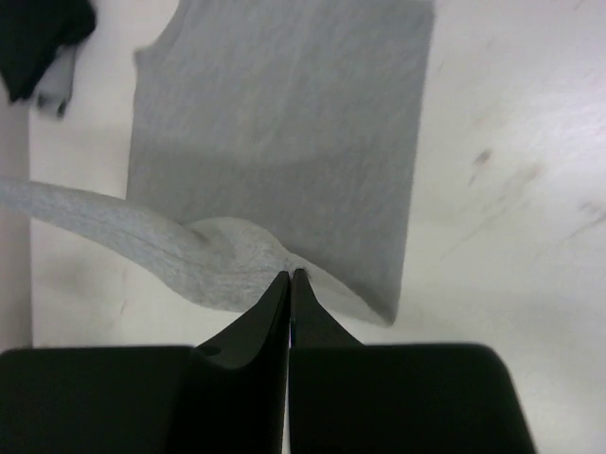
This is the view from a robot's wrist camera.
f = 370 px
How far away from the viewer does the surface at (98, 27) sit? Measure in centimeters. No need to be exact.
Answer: 52 cm.
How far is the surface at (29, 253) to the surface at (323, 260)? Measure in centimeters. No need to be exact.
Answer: 60 cm.
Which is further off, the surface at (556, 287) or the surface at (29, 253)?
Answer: The surface at (29, 253).
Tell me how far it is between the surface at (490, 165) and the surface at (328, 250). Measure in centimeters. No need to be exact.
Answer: 14 cm.
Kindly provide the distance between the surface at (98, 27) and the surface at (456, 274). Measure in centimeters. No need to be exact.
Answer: 57 cm.
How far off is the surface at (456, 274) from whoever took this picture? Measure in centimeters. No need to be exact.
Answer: 27 cm.
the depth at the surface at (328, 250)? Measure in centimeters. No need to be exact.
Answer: 33 cm.
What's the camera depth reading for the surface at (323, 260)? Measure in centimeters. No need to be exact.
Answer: 33 cm.
